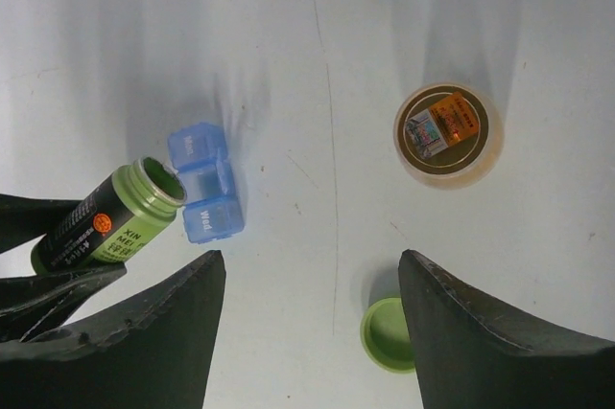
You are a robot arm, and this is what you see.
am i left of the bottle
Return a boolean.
false
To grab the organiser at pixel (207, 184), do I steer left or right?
left
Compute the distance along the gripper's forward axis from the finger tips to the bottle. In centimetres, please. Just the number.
7.5
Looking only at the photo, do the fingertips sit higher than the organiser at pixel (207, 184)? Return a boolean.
false
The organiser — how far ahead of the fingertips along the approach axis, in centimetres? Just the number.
13.2
